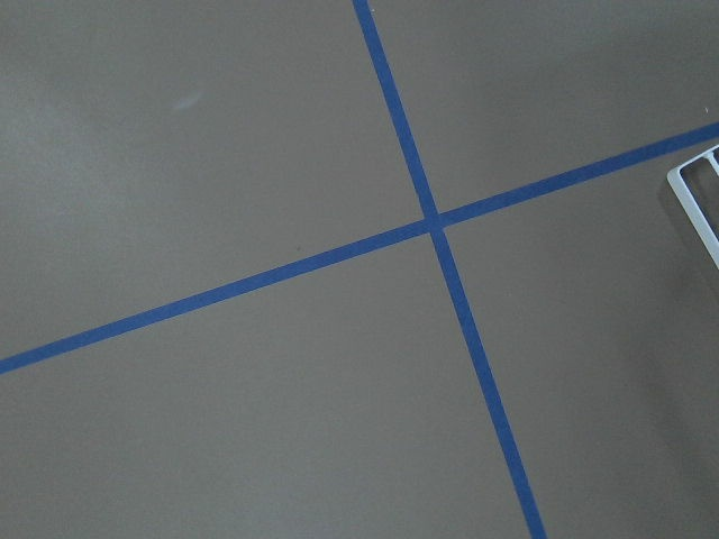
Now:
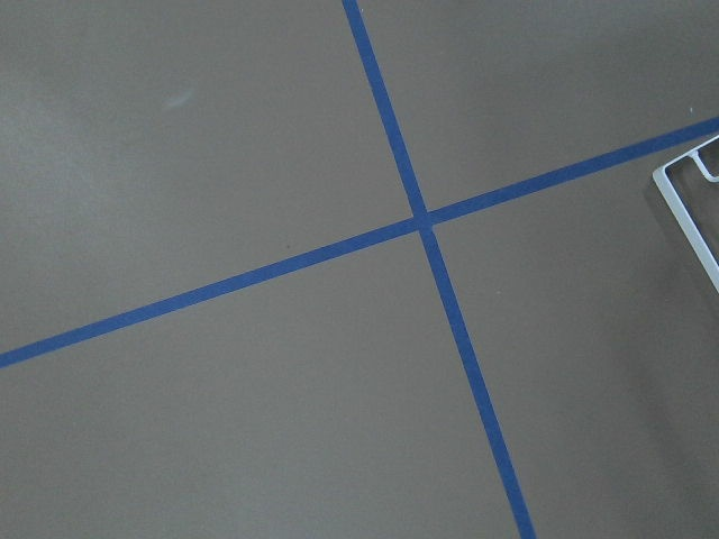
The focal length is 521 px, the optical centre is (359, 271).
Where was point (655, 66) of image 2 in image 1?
[669, 66]
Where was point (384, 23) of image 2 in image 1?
[395, 22]
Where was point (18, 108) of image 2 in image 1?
[27, 110]
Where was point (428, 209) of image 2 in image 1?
[439, 211]
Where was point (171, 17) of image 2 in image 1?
[180, 17]
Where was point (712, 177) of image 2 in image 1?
out of view
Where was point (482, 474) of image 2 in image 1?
[494, 477]
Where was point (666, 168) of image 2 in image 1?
[681, 170]
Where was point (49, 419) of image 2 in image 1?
[61, 421]
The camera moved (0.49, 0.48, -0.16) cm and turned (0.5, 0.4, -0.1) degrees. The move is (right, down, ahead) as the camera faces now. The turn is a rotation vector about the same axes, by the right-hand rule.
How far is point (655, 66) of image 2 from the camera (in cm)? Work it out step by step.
Same point in image 1: (669, 66)
Lens distortion: small
With the camera's turn undone = (669, 66) rotated by (-0.5, -0.4, 0.1) degrees = (663, 73)
Shift in x = 663 - 655 = 8 px, too small to triangulate
Depth ≈ 36.5 cm
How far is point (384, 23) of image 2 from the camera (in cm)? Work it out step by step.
Same point in image 1: (395, 22)
Lens distortion: small
With the camera's turn undone = (395, 22) rotated by (-0.5, -0.4, 0.1) degrees = (392, 28)
Shift in x = 392 - 384 = 8 px, too small to triangulate
Depth ≈ 38.2 cm
